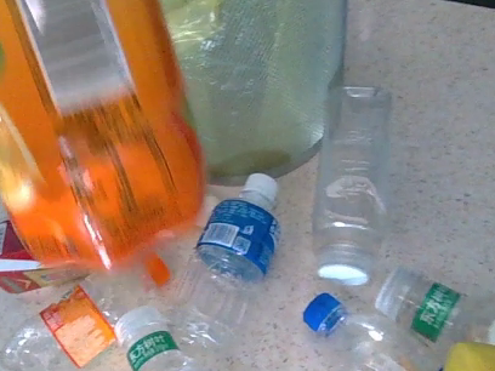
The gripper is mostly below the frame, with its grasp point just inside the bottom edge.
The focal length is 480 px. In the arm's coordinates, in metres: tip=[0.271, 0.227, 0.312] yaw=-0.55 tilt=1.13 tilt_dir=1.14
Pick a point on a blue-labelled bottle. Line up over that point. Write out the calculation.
Blue-labelled bottle: pixel (235, 241)
Spot straight below the gripper: below the image
Offset right in the image ≈ -0.030 m
Offset up in the image ≈ 0.172 m
Image right, in the arm's axes = (cos(yaw), sin(yaw)) = (cos(-0.55), sin(-0.55)) = (0.853, -0.523)
Image up, in the arm's axes = (-sin(yaw), cos(yaw)) = (0.523, 0.853)
Move = offset right * image right + offset up * image up = -0.030 * (0.853, -0.523) + 0.172 * (0.523, 0.853) = (0.064, 0.162) m
Target = tip + move = (0.271, 0.227) + (0.064, 0.162) = (0.335, 0.389) m
Distance to move = sqrt(0.064^2 + 0.162^2) = 0.174 m
Lined up before moving (within 0.02 m)? 0.174 >= 0.02, so no
